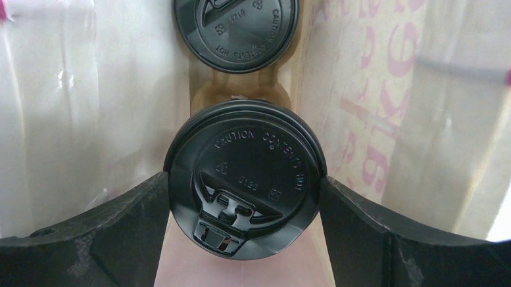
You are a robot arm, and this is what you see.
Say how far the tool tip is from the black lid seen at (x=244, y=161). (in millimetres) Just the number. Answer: 13
